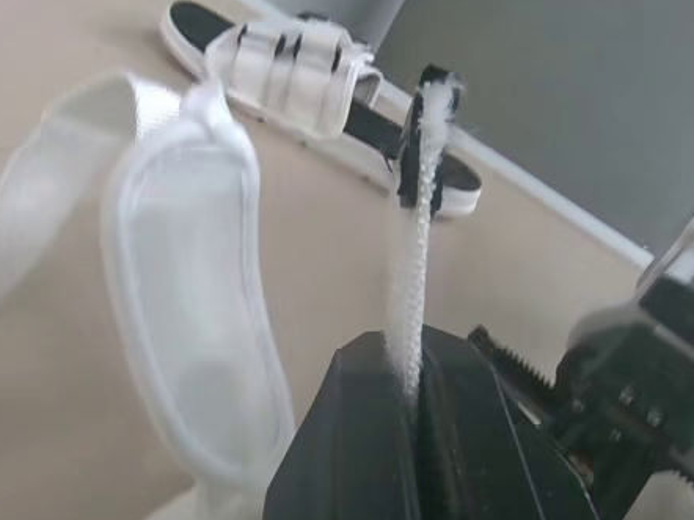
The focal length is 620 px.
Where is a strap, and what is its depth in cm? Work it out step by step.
Pixel: (291, 71)
Opposite edges: (224, 33), (352, 97)
Apparent span = √((352 − 224)² + (97 − 33)²) = 143 px
True span ≈ 9.7 cm
Depth = focal length × true span ÷ apparent span = 620 × 9.7 ÷ 143 = 42.1 cm
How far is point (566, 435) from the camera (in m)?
0.20
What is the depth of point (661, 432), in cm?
18.4
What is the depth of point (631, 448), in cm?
18.7
